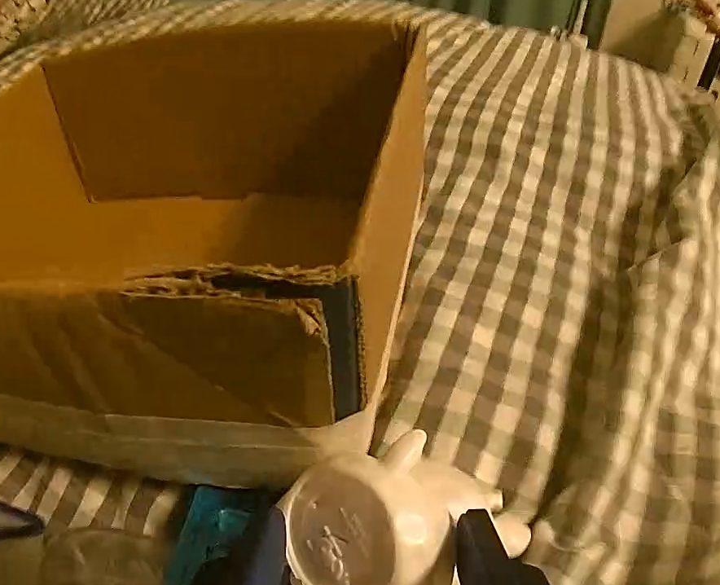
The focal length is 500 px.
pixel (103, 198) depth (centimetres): 30.3
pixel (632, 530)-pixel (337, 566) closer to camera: pixel (337, 566)
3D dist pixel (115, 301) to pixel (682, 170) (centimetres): 32.2
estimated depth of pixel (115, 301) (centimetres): 9.3
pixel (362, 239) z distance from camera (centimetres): 9.8
